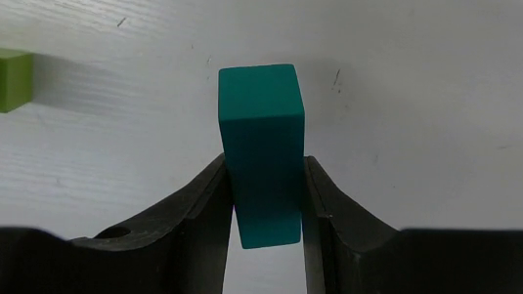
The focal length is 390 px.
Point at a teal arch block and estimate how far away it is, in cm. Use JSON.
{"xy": [261, 107], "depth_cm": 10.7}
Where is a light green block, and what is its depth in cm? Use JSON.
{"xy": [14, 70], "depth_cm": 17.1}
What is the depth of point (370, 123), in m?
0.225
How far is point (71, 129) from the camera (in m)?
0.198
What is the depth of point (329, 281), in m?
0.049
